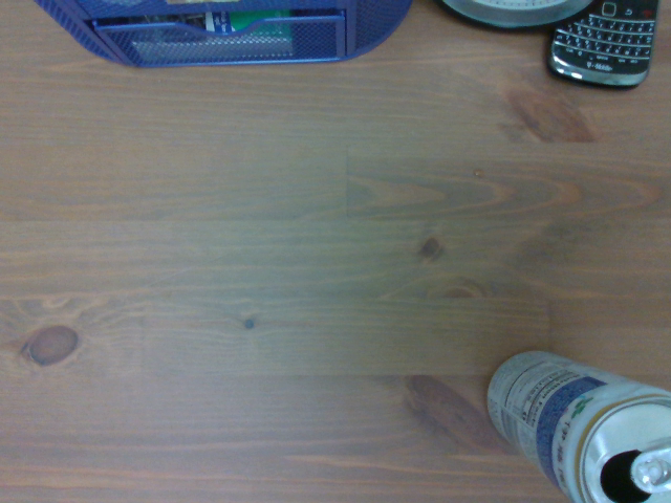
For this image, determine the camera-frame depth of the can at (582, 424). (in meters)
approximately 0.24 meters
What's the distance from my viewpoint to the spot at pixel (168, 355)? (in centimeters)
approximately 36 centimeters
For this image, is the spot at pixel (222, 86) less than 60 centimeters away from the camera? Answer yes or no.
yes
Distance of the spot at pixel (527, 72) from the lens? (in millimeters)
approximately 366 millimeters
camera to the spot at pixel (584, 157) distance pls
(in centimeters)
approximately 36 centimeters
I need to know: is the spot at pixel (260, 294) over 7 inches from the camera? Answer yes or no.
yes
